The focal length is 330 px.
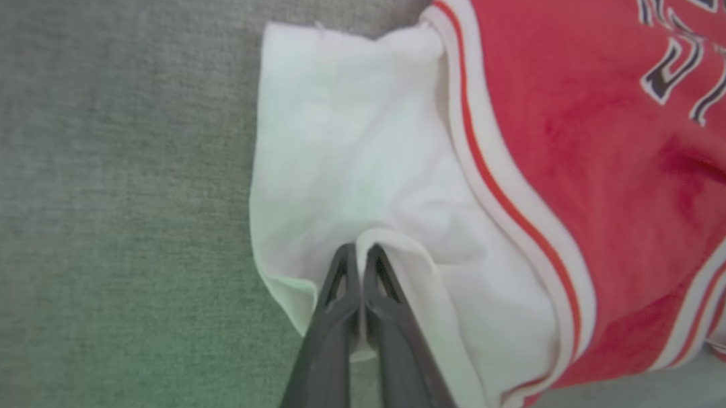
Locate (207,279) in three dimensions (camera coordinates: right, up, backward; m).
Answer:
(-0.048, -0.024, -0.102)

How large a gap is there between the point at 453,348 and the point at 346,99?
8.6 cm

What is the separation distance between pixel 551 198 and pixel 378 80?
73mm

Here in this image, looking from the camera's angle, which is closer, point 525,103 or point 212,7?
point 212,7

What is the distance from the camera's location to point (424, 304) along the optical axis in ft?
0.342

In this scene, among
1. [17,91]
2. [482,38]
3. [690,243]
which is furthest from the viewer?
[690,243]

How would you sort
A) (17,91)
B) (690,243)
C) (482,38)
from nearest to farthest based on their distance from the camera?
1. (17,91)
2. (482,38)
3. (690,243)

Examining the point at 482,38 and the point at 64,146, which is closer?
the point at 64,146

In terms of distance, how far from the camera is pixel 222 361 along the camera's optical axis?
0.347 feet

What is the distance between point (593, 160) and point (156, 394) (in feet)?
0.558

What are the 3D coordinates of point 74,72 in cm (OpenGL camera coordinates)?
(-7.7, 3.5, -8.5)

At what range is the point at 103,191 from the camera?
0.091 metres

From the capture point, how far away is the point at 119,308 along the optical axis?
95 mm

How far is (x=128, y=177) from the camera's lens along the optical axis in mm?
92

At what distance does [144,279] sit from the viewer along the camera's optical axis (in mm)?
96

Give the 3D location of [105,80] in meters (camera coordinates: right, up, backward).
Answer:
(-0.070, 0.034, -0.088)

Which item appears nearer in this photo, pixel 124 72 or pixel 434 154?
pixel 124 72

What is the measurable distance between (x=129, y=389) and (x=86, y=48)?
0.099 metres

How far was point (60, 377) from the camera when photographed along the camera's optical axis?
3.60 inches

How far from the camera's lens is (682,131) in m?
0.137

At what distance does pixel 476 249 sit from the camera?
0.109 m

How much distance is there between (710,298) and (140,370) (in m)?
0.233

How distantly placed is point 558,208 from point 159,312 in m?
0.135
